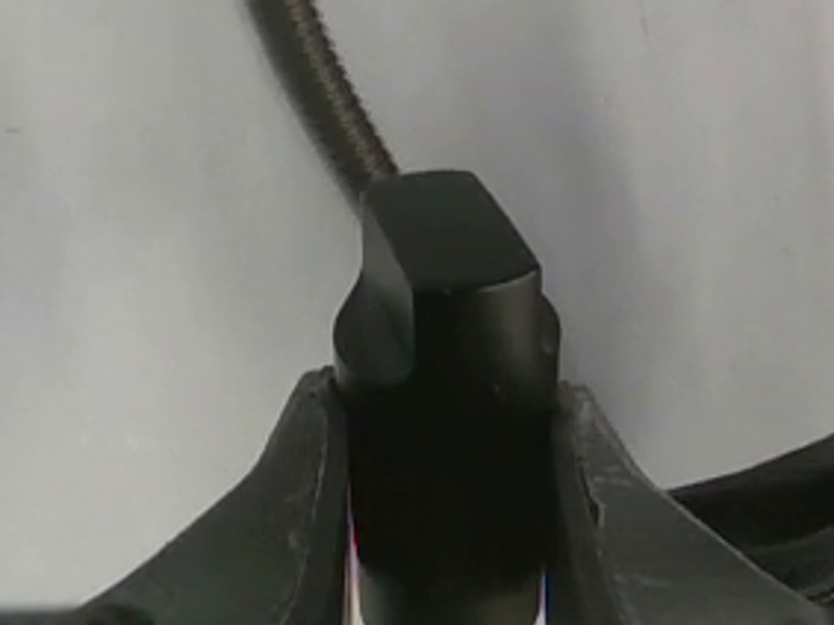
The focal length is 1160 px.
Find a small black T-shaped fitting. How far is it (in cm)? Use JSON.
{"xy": [449, 325], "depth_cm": 11.4}
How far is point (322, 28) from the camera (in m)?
0.277
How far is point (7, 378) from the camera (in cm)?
24.0
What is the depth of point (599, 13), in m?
0.348
